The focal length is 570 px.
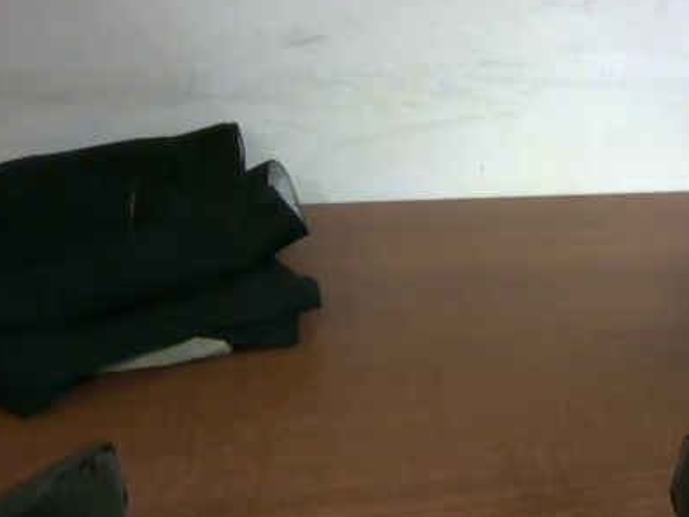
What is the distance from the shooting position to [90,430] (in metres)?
0.348

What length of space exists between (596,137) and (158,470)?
527mm

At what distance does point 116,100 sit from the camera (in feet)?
1.916

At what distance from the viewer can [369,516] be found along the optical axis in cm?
28.2

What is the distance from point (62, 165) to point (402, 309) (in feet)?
1.001

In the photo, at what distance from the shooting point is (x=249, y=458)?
12.66 inches

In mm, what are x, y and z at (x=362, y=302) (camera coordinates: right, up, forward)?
(15, -35, 455)

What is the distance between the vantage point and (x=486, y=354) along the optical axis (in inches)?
15.27

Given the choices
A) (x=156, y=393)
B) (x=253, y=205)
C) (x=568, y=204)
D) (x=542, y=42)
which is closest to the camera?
(x=156, y=393)

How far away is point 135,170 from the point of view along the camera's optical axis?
0.490 meters

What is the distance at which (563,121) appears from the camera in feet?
1.925

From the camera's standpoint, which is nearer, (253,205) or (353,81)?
(253,205)

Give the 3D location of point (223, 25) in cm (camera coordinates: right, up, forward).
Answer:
(-11.2, 21.8, 54.9)

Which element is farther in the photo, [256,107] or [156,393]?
[256,107]

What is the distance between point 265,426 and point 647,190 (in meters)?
0.516

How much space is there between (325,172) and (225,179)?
6.85 inches

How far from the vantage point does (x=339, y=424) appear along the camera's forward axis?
0.338 metres

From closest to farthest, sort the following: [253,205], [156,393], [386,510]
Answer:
1. [386,510]
2. [156,393]
3. [253,205]

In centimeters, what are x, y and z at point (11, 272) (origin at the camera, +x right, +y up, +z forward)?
(-21.2, -0.9, 38.7)

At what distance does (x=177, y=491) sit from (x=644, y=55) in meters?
0.570

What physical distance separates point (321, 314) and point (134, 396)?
0.467ft

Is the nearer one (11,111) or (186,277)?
(186,277)

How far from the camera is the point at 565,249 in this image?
1.684 feet
